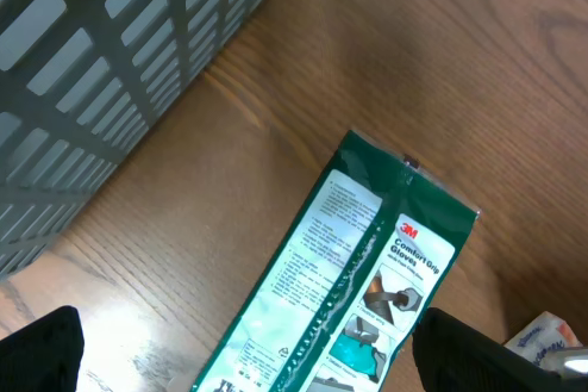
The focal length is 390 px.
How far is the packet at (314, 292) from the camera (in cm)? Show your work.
Physical size ≈ 12.8 cm
Opposite edges: (268, 264), (400, 344)
Size in pixels = sqrt((400 - 268)^2 + (344 - 264)^2) = 154 px
Distance = focal length * physical size / size in pixels = 390 * 12.8 / 154 = 32.4 cm
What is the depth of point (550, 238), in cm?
35.0
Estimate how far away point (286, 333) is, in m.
0.317
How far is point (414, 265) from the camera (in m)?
0.329
